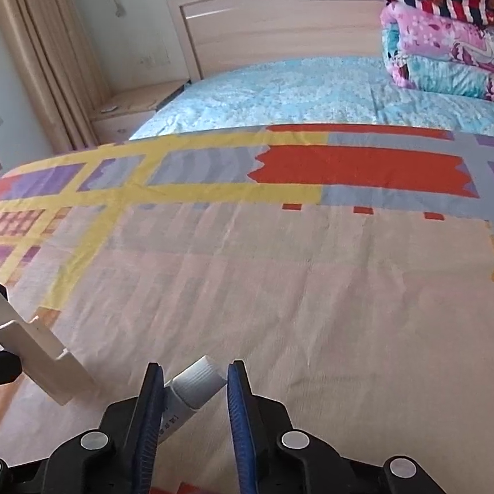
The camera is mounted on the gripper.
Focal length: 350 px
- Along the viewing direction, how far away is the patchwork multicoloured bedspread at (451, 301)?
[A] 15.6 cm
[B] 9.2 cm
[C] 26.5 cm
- [A]
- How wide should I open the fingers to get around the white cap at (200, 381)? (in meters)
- 0.017 m.
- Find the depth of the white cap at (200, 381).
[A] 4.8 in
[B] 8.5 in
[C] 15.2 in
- [A]
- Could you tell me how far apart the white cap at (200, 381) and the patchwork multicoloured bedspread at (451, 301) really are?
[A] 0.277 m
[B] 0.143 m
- [B]
